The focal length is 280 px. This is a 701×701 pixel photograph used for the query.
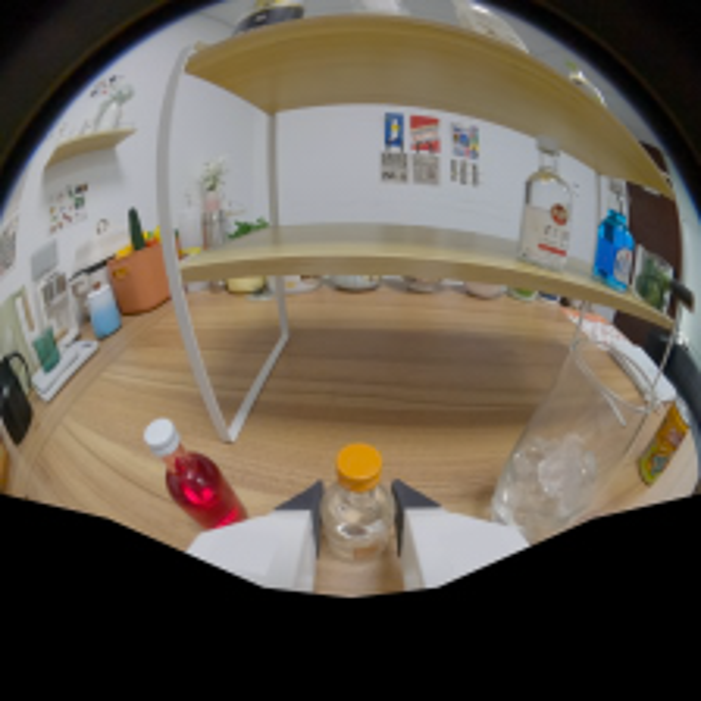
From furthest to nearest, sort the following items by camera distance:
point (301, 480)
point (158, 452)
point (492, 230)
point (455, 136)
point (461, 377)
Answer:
point (492, 230)
point (455, 136)
point (461, 377)
point (301, 480)
point (158, 452)

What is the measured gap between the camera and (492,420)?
0.242 m

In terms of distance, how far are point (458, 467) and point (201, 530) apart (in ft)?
0.679

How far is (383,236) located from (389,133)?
6.121ft

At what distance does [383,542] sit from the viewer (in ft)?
0.398

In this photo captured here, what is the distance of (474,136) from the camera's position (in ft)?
4.283

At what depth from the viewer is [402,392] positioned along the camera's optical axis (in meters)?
0.284

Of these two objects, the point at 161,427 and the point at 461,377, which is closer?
the point at 161,427

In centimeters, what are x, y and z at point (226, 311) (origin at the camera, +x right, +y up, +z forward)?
(-23.7, 7.9, 48.4)

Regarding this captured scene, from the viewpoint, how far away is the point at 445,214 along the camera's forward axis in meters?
1.659

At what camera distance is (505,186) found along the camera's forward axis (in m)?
1.471

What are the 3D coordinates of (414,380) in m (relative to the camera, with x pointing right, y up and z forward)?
(0.072, -0.031, 0.302)

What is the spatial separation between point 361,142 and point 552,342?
1791 millimetres

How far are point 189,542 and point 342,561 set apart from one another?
11.1cm

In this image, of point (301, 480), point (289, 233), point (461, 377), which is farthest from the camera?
point (461, 377)

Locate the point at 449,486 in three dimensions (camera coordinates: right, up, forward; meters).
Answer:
(0.076, -0.104, 0.185)

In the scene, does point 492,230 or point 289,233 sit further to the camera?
point 492,230

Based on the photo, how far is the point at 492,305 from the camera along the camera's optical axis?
1.695 ft

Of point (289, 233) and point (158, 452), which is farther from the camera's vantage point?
point (289, 233)

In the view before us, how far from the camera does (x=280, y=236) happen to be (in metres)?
0.213

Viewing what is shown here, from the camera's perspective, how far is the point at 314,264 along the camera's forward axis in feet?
0.436

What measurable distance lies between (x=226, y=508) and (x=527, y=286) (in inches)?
8.53

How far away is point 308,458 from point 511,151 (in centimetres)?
227.8
